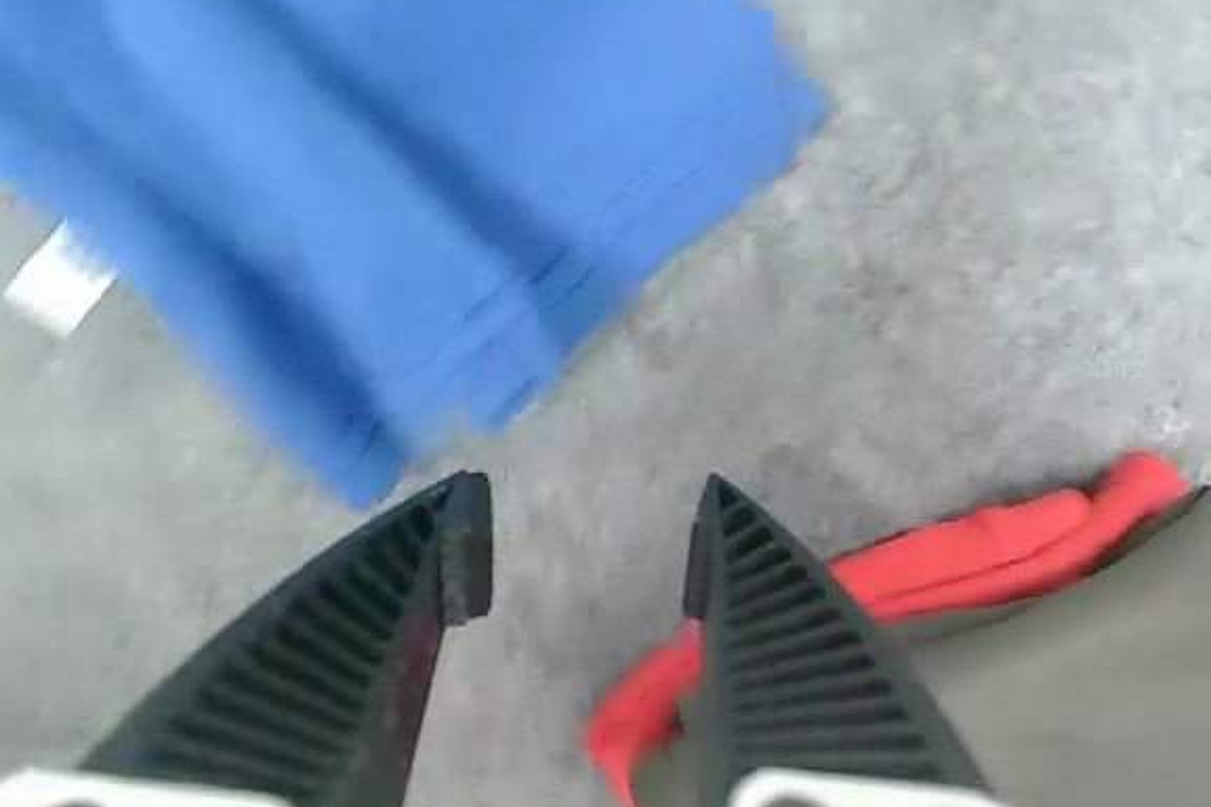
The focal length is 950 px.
Sweeping your eyes across from the left edge, would the red shirt at (x=917, y=578) be seen before or after the midpoint? After
Placing a thin print of this photo face up on a lightbox and looking down, which side would the white tag at (x=62, y=278) appear on: left or right? Left
